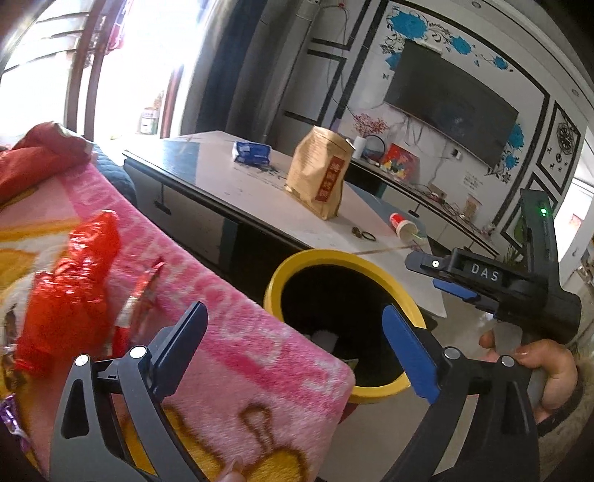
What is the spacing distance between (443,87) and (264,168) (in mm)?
1884

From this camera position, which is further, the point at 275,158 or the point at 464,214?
the point at 464,214

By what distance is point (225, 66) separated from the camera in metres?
1.341

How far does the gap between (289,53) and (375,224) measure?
1.821 metres

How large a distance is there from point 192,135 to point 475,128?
90.10 inches

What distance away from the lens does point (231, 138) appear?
1.181 metres

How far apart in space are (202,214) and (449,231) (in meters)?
1.885

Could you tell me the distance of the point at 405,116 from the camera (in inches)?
67.05

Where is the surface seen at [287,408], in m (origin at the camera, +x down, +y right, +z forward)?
(0.124, -0.006, 0.139)

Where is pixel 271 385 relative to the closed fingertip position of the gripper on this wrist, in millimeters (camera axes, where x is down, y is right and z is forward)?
(75, -18, 22)

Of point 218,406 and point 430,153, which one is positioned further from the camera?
point 430,153

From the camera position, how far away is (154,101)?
76.62 inches

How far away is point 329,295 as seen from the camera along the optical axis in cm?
44.5

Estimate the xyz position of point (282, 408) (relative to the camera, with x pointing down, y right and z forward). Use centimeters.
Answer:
(12.4, -1.0, 13.8)

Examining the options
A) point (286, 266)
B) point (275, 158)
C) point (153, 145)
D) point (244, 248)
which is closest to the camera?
point (286, 266)

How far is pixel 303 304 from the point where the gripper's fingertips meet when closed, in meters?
0.330

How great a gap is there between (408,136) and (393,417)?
2156 millimetres

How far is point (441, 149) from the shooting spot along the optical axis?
1.685m

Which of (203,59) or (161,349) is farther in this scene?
(203,59)

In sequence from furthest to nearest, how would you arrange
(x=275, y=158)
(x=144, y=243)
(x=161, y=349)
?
(x=275, y=158), (x=144, y=243), (x=161, y=349)

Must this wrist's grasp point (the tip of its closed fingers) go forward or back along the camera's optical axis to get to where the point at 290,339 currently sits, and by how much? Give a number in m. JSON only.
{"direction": "forward", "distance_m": 0.064}

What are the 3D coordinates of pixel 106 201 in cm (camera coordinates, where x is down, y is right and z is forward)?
(-6.1, -27.3, 24.1)

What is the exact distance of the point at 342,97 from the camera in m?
1.867

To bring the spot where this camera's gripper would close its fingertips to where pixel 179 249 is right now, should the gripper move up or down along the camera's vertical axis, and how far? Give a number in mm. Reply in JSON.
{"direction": "up", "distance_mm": 28}

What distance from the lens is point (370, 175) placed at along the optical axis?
1.731m

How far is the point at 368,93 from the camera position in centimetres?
174.9

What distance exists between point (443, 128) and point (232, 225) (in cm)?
204.4
